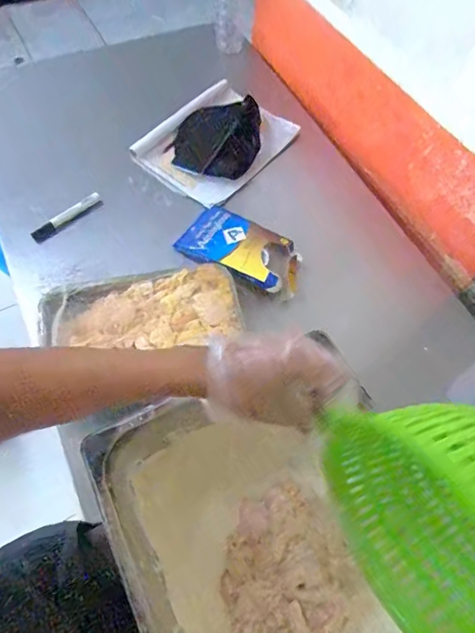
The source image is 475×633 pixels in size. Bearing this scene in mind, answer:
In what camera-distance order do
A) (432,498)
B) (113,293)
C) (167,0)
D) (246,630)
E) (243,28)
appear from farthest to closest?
(243,28) > (167,0) > (113,293) > (246,630) > (432,498)

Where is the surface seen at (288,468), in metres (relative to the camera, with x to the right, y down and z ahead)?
(0.071, 0.211, 0.593)

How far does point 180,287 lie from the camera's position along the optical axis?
0.689 metres

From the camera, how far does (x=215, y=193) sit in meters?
0.952

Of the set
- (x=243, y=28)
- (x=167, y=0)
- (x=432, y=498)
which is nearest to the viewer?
(x=432, y=498)

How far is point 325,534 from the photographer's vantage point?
534mm

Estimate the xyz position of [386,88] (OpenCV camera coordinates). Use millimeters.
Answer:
(285, -435, 813)

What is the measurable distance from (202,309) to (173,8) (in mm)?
662

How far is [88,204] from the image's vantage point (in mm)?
825

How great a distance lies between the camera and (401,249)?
94.9cm

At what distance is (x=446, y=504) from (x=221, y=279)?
43.8cm

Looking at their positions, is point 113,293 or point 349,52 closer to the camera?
point 113,293

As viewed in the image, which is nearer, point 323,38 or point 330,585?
point 330,585

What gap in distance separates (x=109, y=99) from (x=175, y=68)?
0.171 m

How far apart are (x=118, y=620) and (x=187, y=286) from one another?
17.55 inches

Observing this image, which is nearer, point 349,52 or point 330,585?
point 330,585

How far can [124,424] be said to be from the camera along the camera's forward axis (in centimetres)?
48.2

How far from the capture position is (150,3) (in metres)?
0.849

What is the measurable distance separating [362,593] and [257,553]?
13.5cm

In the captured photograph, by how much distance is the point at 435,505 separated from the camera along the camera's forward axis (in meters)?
0.417

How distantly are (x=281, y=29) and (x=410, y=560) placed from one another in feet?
3.228

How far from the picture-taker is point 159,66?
967 millimetres

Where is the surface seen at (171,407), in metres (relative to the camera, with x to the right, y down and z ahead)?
(-0.077, 0.106, 0.496)
